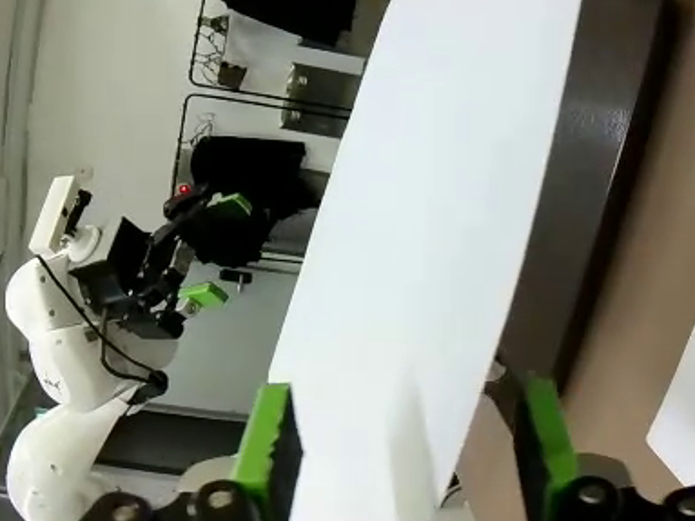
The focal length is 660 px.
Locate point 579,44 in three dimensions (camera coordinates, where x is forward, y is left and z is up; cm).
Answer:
(53.7, -20.5, 19.2)

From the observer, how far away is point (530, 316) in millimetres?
581

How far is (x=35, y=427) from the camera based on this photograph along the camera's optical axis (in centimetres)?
81.4

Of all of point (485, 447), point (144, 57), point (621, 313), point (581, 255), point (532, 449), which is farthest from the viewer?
point (144, 57)

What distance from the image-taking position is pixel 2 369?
4.566 m

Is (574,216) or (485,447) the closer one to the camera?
(574,216)

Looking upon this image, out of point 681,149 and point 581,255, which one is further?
point 581,255

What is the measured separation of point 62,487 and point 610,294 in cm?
73.9

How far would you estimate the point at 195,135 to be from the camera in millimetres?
4227

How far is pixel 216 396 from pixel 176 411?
0.424m

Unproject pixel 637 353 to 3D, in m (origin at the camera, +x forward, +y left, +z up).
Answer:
(0.424, -0.200, -0.067)

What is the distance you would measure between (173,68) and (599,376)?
159.62 inches

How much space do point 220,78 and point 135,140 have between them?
73.1cm

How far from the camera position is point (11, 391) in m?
4.756

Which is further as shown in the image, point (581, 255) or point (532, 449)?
point (581, 255)

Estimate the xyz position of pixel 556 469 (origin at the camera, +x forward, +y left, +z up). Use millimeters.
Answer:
(106, -36, -37)

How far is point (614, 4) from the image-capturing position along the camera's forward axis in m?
0.483

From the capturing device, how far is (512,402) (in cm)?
56.0

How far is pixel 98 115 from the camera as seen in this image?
4144 millimetres

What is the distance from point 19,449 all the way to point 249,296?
12.964ft

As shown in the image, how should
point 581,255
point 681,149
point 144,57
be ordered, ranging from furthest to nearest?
point 144,57, point 581,255, point 681,149

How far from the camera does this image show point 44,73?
13.146 feet

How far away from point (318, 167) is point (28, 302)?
3784mm
